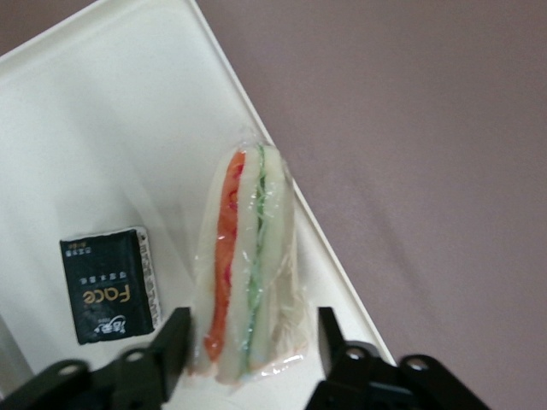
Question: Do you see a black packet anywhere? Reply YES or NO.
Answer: YES.

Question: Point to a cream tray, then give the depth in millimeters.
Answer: (112, 145), 248 mm

